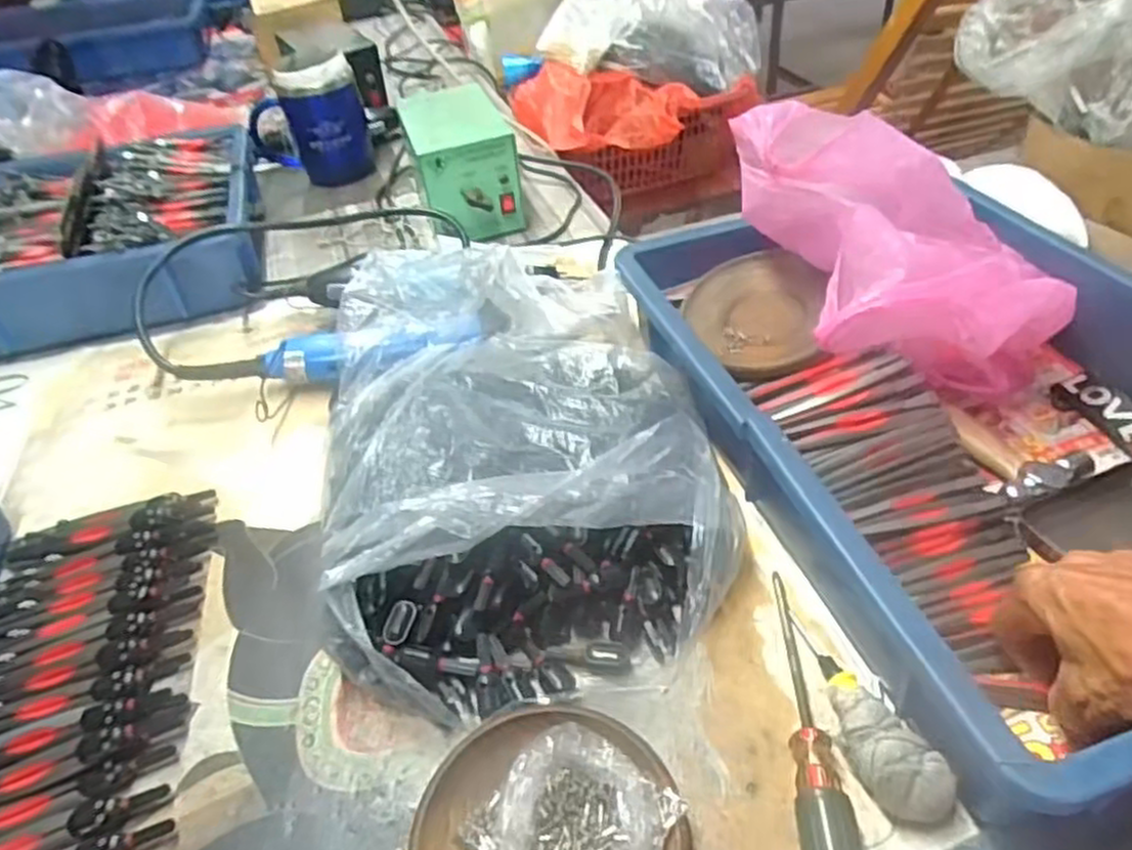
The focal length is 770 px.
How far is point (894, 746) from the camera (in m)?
0.330
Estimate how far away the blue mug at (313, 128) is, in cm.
86.4
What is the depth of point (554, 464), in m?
0.455
